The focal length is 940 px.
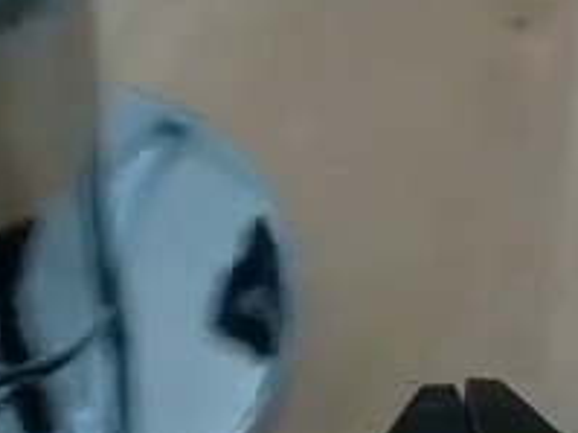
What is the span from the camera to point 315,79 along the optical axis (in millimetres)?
225

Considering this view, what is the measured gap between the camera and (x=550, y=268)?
193 mm

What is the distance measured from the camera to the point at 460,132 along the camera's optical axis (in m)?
0.218

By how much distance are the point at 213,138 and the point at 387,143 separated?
3.9cm

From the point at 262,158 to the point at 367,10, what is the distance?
0.197ft

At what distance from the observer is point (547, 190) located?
20.7 centimetres

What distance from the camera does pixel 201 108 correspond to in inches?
8.51

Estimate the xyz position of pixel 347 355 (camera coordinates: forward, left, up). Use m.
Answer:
(0.176, -0.011, -0.026)

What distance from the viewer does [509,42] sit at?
9.43 inches

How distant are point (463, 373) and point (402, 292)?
2.1cm

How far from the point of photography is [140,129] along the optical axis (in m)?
0.203

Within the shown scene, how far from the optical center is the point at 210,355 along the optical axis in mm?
169

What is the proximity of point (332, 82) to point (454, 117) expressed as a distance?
0.098ft

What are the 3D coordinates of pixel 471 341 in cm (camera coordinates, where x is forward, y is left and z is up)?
(18.1, -3.6, -2.4)

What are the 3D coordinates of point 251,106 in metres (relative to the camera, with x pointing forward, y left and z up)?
(0.217, 0.008, 0.025)

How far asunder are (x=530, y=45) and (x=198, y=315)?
12.0cm

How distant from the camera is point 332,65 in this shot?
228 mm

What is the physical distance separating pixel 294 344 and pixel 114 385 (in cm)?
3.4
